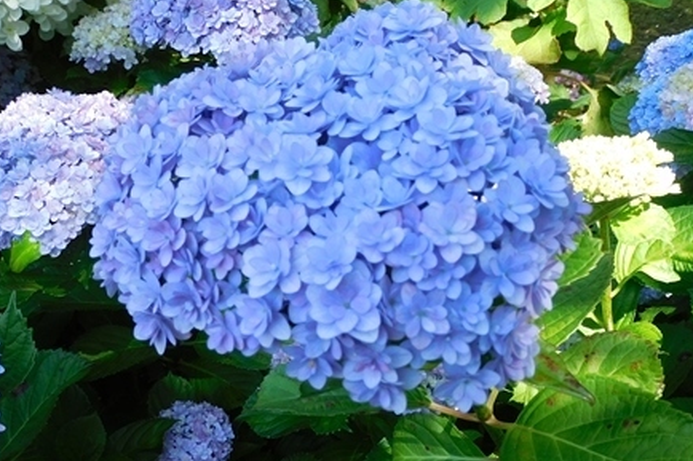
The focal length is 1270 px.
more distant: the white hydrangea flower head at <620, 168> or the surface at <415, 302> - The white hydrangea flower head at <620, 168>.
more distant: the surface at <251, 256> or the surface at <596, 351> - The surface at <596, 351>.
the surface at <679, 354> camera range - 35.7 inches.
the white hydrangea flower head at <620, 168> to the surface at <596, 351> dist - 4.7 inches.
the surface at <679, 354> distance from the surface at <251, 256> - 16.5 inches.
